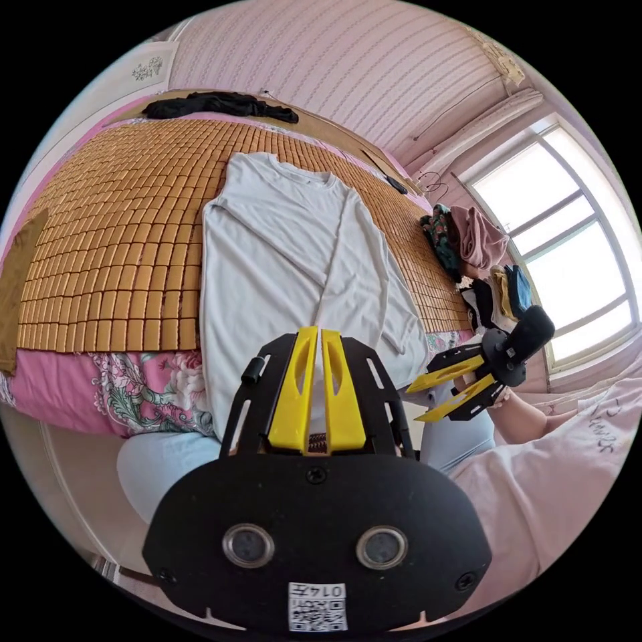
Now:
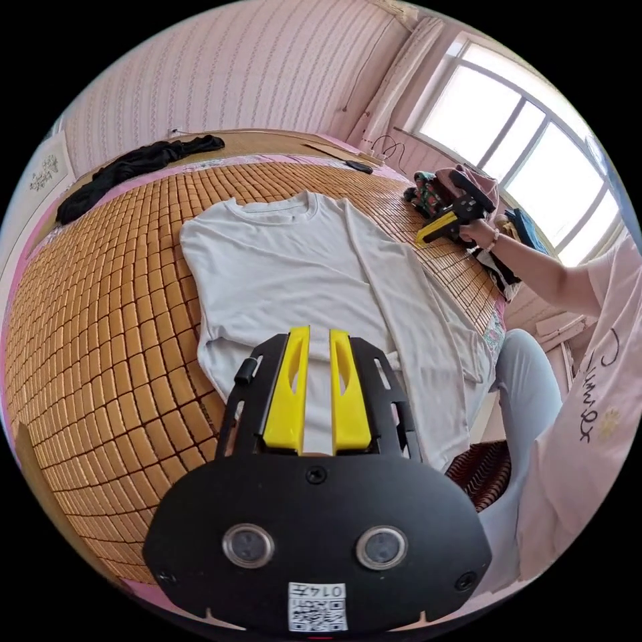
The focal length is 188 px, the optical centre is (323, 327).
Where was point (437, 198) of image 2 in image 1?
[444, 229]
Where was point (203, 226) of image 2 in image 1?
[248, 159]
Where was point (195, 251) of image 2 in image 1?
[234, 168]
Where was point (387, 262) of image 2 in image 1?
[362, 236]
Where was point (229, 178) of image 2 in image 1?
[285, 145]
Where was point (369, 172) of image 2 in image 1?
[402, 192]
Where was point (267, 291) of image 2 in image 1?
[264, 203]
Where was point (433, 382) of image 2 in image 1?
[349, 314]
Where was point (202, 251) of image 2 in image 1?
[238, 170]
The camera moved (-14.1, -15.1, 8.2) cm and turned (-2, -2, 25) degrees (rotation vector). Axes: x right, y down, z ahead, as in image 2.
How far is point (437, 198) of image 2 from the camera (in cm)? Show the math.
Match in image 1: (444, 229)
Lens distortion: too large to triangulate
Depth ≈ 60.0 cm
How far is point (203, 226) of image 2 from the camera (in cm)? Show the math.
Match in image 1: (248, 159)
Lens distortion: too large to triangulate
Depth ≈ 27.1 cm
